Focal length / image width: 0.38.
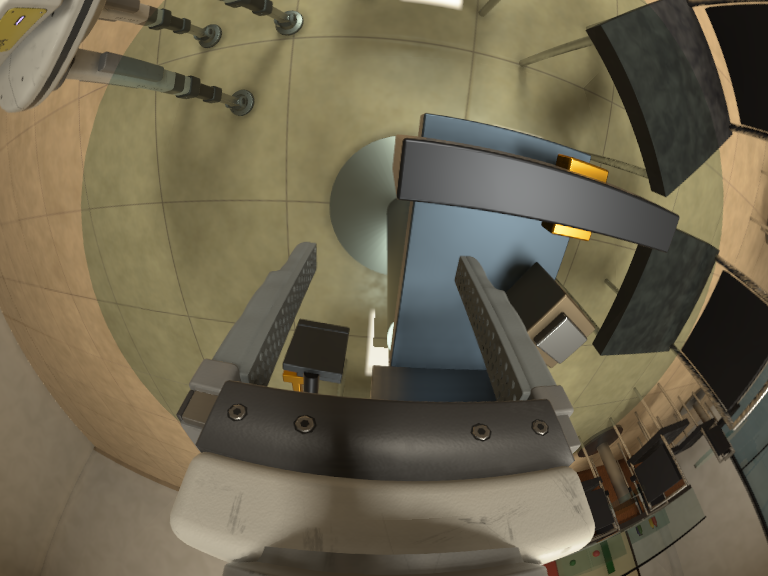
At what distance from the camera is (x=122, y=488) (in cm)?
260.2

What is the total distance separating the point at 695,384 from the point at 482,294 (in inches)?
152.63

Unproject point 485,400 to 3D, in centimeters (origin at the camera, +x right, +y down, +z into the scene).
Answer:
(11.0, 12.2, 29.2)

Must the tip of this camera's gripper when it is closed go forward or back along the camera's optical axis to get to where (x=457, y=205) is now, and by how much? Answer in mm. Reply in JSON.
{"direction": "back", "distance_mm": 33}

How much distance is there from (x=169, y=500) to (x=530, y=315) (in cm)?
530.5

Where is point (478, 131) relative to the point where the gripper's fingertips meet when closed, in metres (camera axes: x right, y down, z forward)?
(0.073, -0.109, 0.035)

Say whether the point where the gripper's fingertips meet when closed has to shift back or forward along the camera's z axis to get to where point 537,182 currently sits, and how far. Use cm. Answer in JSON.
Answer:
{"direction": "back", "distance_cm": 4.1}

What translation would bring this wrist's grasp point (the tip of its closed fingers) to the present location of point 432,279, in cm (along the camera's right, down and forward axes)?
(4.3, 0.7, 10.4)

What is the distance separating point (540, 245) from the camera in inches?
9.91

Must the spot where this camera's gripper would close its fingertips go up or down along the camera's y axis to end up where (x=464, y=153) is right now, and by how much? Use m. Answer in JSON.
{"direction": "up", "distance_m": 0.046}

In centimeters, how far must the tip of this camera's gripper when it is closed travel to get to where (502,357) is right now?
9.0

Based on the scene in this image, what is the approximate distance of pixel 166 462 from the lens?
249.3cm

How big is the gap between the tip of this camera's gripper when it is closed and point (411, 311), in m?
0.131

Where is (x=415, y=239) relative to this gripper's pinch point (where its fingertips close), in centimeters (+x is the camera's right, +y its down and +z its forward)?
(2.5, -2.7, 8.4)

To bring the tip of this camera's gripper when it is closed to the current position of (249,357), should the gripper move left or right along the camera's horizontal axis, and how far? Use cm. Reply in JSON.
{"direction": "left", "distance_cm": 4.3}

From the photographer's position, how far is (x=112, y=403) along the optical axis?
6.238 feet

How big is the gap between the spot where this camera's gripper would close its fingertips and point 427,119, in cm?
12.3

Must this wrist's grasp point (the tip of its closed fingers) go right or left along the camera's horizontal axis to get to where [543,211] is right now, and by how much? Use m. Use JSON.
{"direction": "right", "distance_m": 0.080}

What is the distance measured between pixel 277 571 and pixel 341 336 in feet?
0.972

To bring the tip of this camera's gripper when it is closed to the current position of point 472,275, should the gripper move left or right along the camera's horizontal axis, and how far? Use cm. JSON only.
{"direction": "right", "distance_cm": 4.2}
